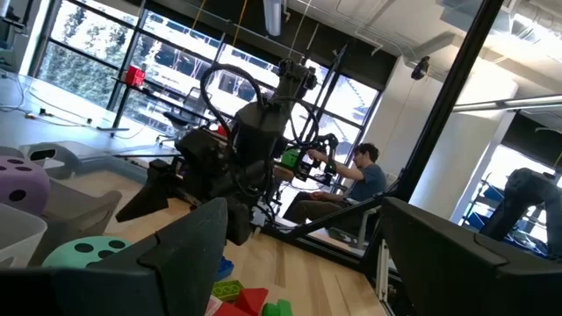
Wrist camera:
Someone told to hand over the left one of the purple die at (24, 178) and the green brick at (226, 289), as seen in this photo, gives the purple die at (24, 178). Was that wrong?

no

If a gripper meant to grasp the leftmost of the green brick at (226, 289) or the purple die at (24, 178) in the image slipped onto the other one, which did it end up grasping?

the green brick

